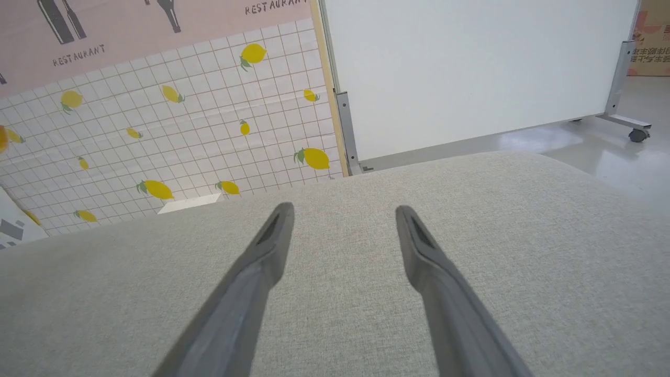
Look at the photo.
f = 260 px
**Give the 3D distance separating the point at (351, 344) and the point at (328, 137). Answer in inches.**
About 29.0in.

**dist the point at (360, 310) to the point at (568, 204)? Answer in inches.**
About 9.9in.

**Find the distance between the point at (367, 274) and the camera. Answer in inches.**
About 8.8in.

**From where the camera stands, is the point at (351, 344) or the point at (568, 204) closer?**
The point at (351, 344).

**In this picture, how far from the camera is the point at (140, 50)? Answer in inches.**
About 27.6in.

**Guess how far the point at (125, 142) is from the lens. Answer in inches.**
About 32.7in.

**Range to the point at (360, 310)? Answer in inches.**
About 7.7in.

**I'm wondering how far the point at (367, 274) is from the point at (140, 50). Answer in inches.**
About 34.7in.

